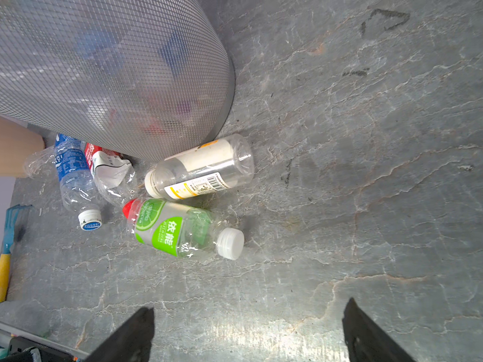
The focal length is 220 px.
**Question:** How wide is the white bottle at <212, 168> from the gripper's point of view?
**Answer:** 5.5cm

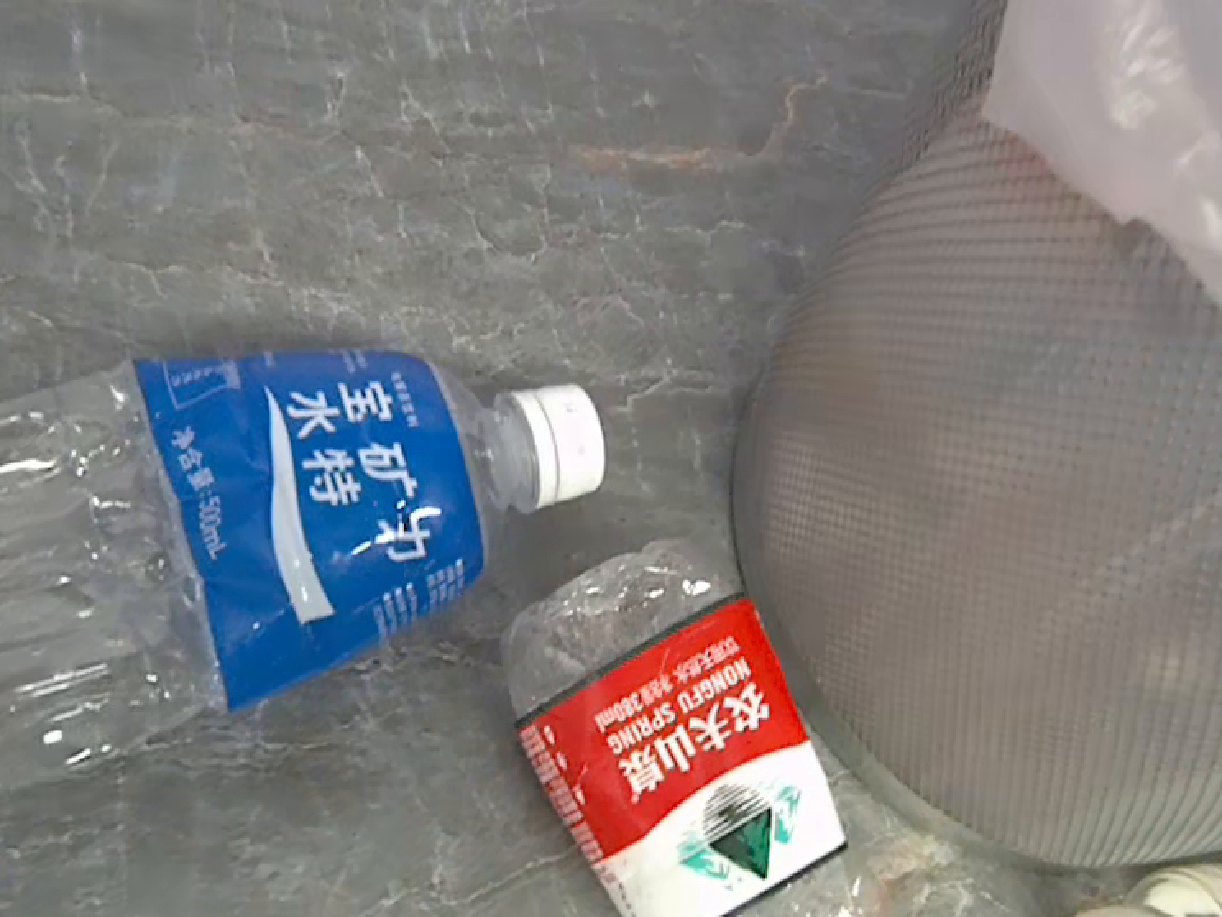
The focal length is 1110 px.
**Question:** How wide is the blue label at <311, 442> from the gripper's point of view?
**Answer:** 6.8cm

